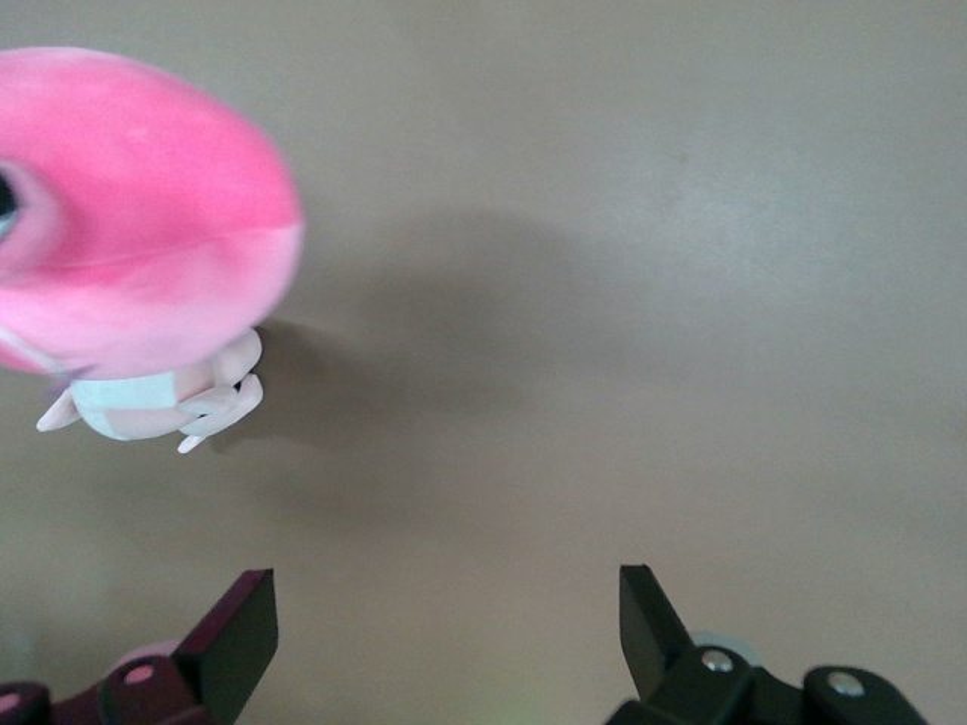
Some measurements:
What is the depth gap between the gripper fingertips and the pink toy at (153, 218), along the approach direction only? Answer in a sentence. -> The approach depth from the fingertips to the pink toy at (153, 218) is about 0.084 m.
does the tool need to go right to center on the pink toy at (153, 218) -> no
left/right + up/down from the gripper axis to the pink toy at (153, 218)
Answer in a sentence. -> Aligning the claw with the pink toy at (153, 218) in the end effector's frame takes 0.123 m left and 0.110 m up.
